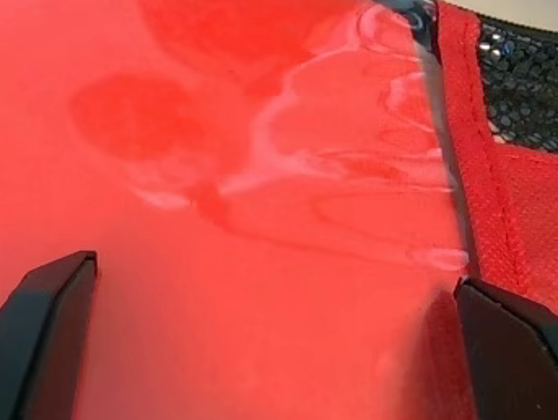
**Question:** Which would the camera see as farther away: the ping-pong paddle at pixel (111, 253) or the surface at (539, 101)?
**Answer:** That would be the surface at (539, 101).

